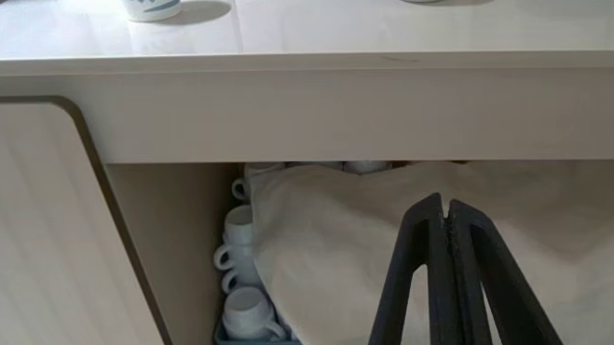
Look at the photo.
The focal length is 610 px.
estimated 3D distance, pixel (13, 321) to pixel (28, 174) (cm) ... 23
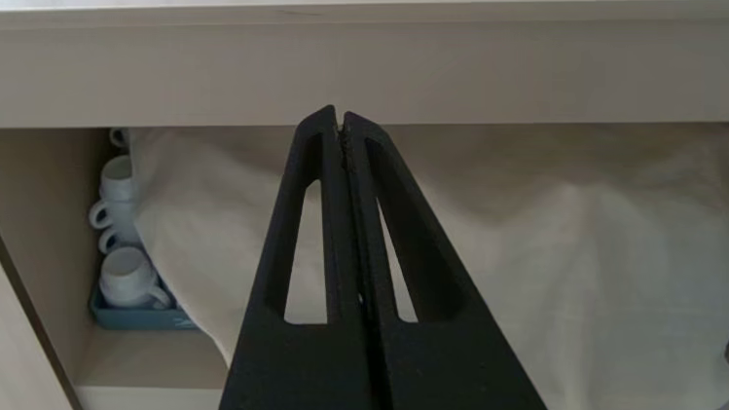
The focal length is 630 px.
estimated 3D distance, pixel (647, 2) to the white cloth at (538, 249) (cm) ... 35
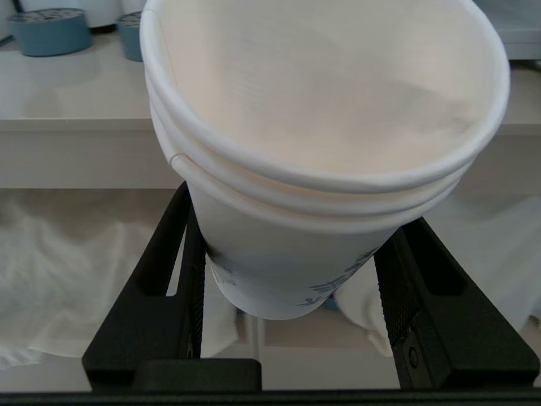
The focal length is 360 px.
estimated 3D distance, pixel (145, 233) to pixel (63, 118) (cm) ... 31
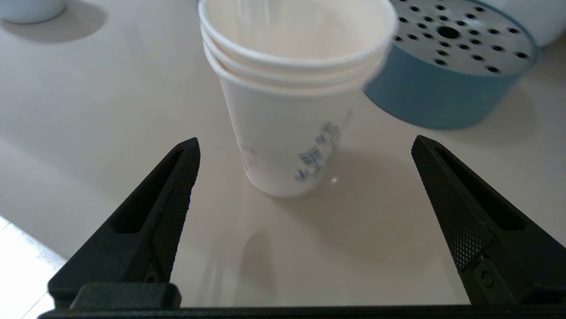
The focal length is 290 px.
estimated 3D distance, the blue perforated stand at (446, 71) to pixel (506, 87) (cm) ... 5
